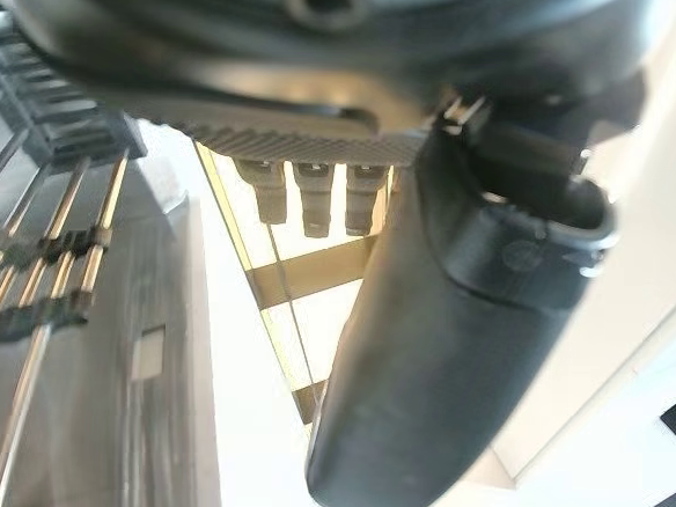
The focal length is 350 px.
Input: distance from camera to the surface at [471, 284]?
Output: 2.0 in
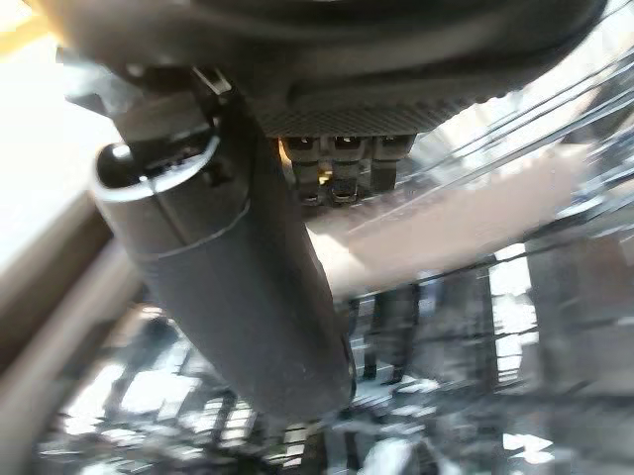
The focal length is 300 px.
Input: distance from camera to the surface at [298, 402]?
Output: 3.9 in
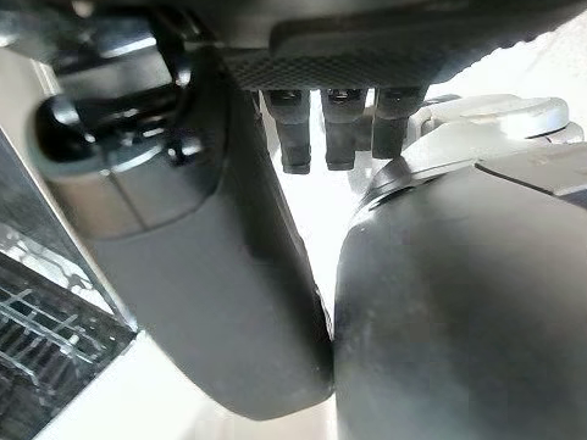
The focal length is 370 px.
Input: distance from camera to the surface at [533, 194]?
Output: 2.8 in
